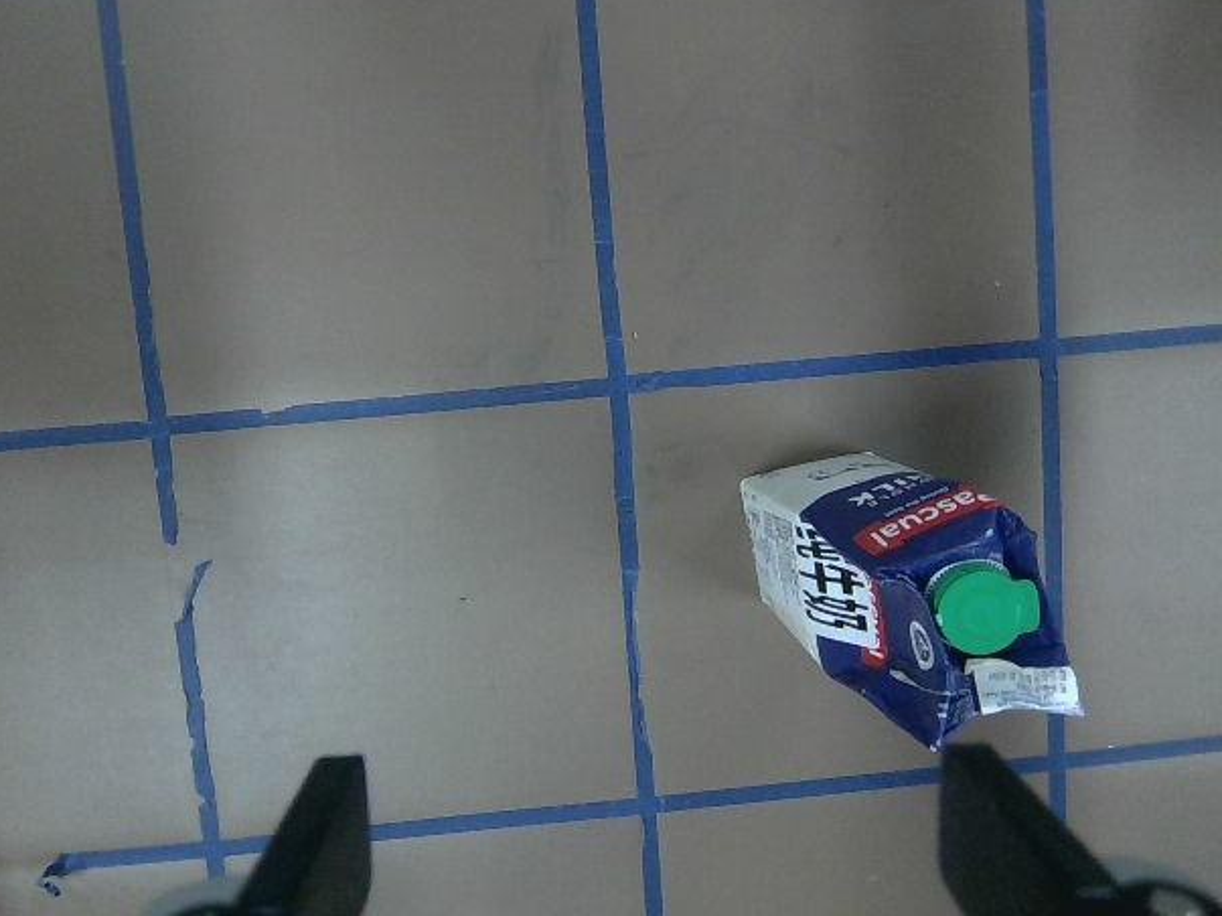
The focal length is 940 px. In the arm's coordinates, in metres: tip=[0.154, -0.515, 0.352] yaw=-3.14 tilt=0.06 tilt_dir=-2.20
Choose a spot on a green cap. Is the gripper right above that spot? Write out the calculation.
Green cap: pixel (985, 606)
Spot straight below the gripper: (581, 505)
Gap right in the picture ≈ 0.135 m
Gap up in the picture ≈ -0.013 m
Picture right, in the arm's axes = (cos(yaw), sin(yaw)) = (cos(-3.14), sin(-3.14)) = (-1.000, -0.002)
Picture up, in the arm's axes = (-sin(yaw), cos(yaw)) = (0.002, -1.000)
Move = gap right * picture right + gap up * picture up = 0.135 * (-1.000, -0.002) + (-0.013) * (0.002, -1.000) = (-0.135, 0.013) m
Target = tip + move = (0.154, -0.515) + (-0.135, 0.013) = (0.019, -0.502) m
Length of the move = sqrt((-0.135)^2 + 0.013^2) = 0.136 m
Lined up (within 0.02 m)? 0.136 >= 0.02, so no
